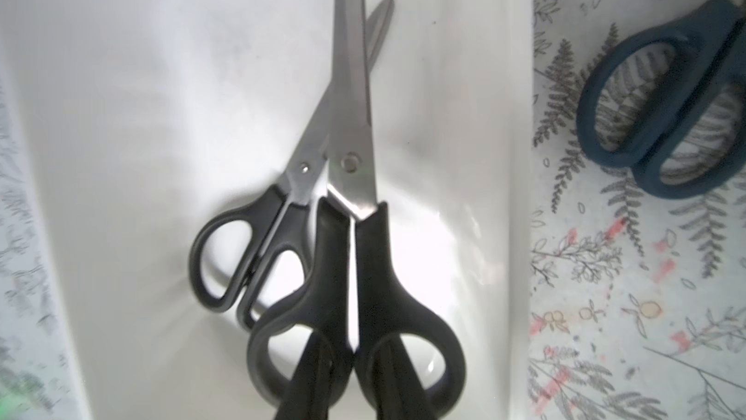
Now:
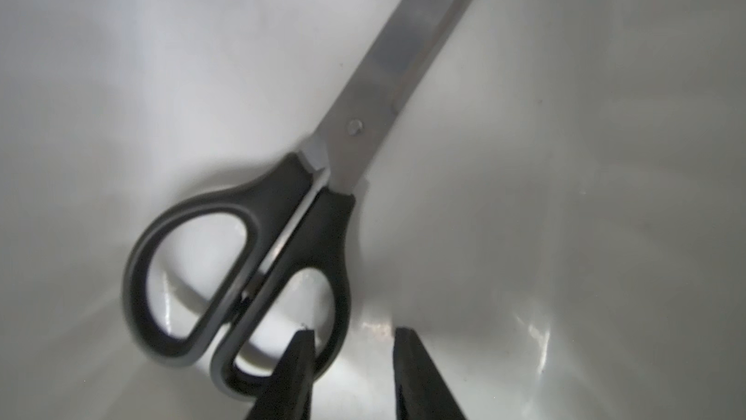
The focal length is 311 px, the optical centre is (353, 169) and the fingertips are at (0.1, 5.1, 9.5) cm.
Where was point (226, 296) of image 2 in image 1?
[241, 271]
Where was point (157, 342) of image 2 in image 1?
[204, 302]
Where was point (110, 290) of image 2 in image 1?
[179, 274]
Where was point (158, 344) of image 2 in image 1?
[205, 303]
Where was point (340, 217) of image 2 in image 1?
[302, 219]
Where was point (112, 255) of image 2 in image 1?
[177, 252]
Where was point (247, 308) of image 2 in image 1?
[253, 276]
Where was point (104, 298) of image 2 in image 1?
[175, 279]
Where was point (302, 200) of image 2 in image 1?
[280, 211]
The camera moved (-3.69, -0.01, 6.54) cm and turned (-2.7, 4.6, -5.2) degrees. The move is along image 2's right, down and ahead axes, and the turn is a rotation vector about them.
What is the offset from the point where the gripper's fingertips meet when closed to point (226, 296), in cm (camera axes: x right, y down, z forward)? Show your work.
In image 1: (241, 271)
Lens distortion: small
Corrected for the turn = (241, 271) rotated by (2.7, -4.6, 5.2) degrees = (205, 246)
Parallax in y = 246 - 296 = -50 px
Pixels from centre = 246 - 169 = 77 px
Depth = (focal length · move down - pixels from centre · move ahead) / parallax = (311 · (-0.01) - 77 · 6.54) / (-50) = (-3.11 - 503.58) / (-50) = -506.69 / (-50) = 10.1 cm
Right of the camera ≈ -4.1 cm
Down from the camera ≈ 3.9 cm
Offset = (right, down, depth) - fingertips = (-4.1, 3.9, 10.1) - (0.1, 5.1, 9.5) = (-4.2, -1.2, 0.6) cm
Between the fingers? maybe
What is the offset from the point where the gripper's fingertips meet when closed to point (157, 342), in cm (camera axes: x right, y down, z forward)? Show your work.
In image 1: (204, 302)
Lens distortion: small
Corrected for the turn = (204, 302) rotated by (2.7, -4.6, 5.2) degrees = (164, 275)
Parallax in y = 275 - 342 = -67 px
Pixels from centre = 275 - 169 = 106 px
Depth = (focal length · move down - pixels from centre · move ahead) / parallax = (311 · (-0.01) - 106 · 6.54) / (-67) = (-3.11 - 693.24) / (-67) = -696.35 / (-67) = 10.4 cm
Right of the camera ≈ -6.6 cm
Down from the camera ≈ 5.4 cm
Offset = (right, down, depth) - fingertips = (-6.6, 5.4, 10.4) - (0.1, 5.1, 9.5) = (-6.7, 0.3, 0.9) cm
Between the fingers? no
